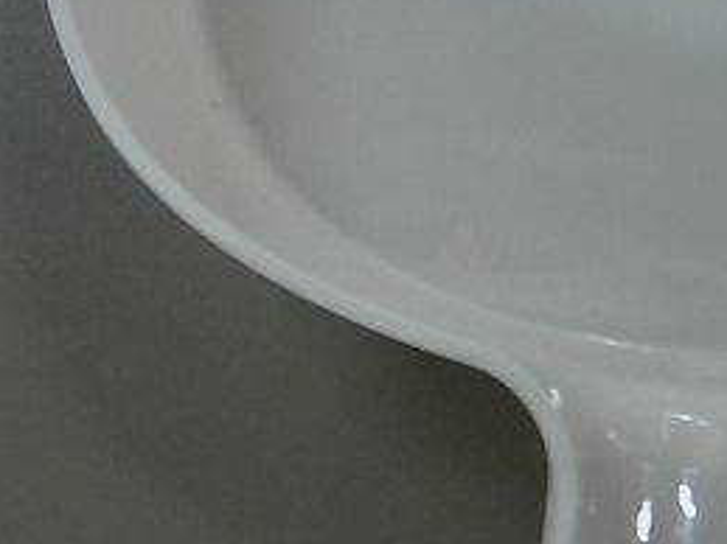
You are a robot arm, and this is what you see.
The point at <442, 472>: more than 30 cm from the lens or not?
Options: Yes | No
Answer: No
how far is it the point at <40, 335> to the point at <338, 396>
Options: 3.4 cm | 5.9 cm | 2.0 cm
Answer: 5.9 cm
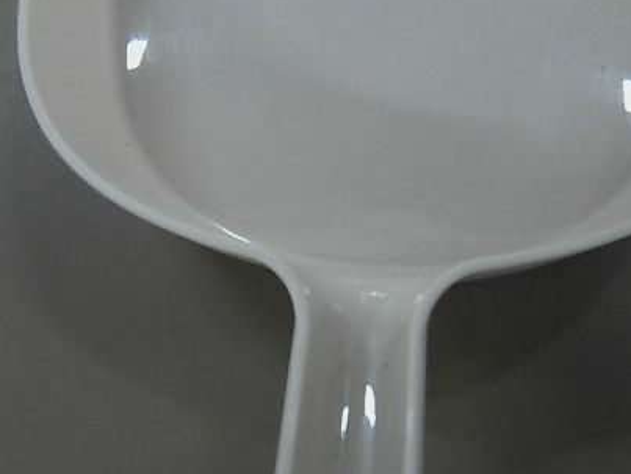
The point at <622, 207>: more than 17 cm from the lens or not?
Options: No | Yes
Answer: Yes
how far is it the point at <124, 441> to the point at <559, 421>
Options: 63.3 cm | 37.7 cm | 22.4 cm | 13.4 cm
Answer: 13.4 cm
